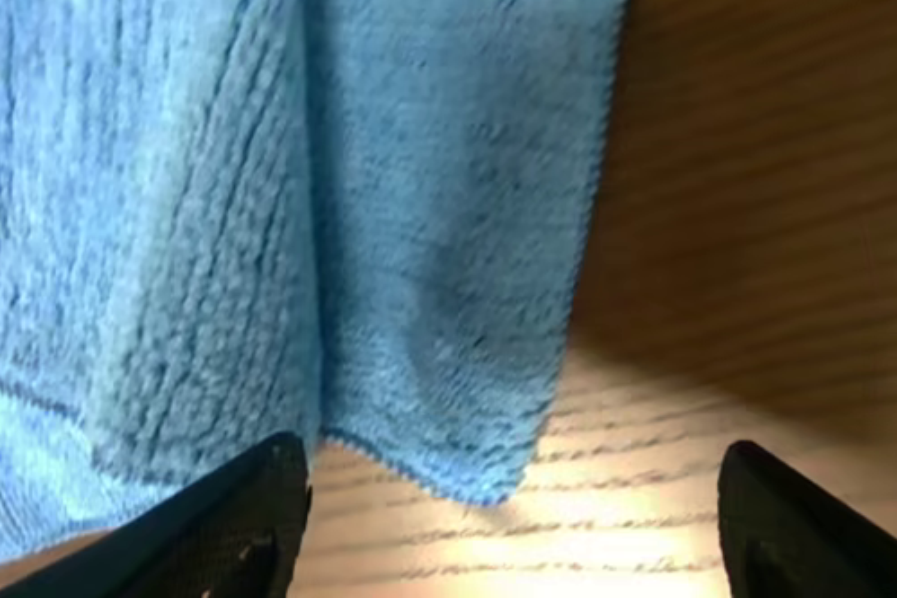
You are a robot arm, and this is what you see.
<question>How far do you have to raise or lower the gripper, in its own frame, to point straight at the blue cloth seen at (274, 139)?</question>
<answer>Up 0.049 m.</answer>
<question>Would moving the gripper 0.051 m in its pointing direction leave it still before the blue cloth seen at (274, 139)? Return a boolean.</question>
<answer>False</answer>
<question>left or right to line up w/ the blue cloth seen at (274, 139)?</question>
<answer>Left.</answer>
